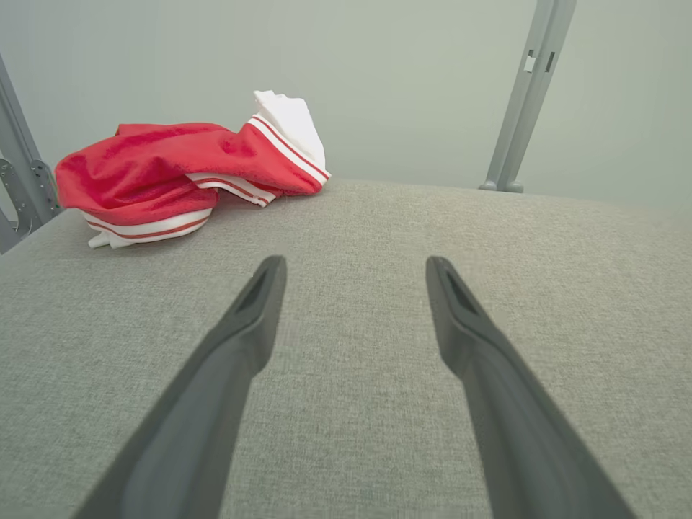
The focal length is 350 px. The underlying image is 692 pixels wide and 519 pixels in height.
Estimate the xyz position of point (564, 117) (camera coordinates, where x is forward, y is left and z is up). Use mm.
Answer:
(642, -410, 267)

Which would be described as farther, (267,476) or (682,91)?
(682,91)

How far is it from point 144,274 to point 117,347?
62mm

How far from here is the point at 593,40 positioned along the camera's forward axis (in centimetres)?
56.9

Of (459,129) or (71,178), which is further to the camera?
(459,129)

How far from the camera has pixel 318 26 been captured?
0.55 metres

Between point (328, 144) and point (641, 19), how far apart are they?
1.872ft

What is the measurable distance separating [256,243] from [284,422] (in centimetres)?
14.6

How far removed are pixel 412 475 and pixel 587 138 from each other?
29.50 inches

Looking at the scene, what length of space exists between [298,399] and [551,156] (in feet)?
2.37

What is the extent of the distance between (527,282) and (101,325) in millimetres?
283

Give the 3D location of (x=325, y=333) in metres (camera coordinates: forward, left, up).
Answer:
(0.210, 0.012, -0.044)

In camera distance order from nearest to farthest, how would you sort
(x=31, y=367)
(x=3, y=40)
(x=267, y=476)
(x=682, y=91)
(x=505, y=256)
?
(x=267, y=476), (x=31, y=367), (x=505, y=256), (x=3, y=40), (x=682, y=91)

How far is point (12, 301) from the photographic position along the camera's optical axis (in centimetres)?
22.0

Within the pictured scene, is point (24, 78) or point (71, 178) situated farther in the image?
point (24, 78)

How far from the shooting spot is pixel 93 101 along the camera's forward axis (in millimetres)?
590

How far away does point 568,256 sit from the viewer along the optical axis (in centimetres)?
28.3

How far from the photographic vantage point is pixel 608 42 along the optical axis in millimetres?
570

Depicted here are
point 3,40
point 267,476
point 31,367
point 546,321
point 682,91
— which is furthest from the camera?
point 682,91

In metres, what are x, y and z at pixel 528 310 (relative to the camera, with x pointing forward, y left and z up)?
(0.233, -0.121, -0.034)

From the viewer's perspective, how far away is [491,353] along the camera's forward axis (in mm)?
77

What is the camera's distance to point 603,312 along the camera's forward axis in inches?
9.23

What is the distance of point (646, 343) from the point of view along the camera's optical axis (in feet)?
0.70
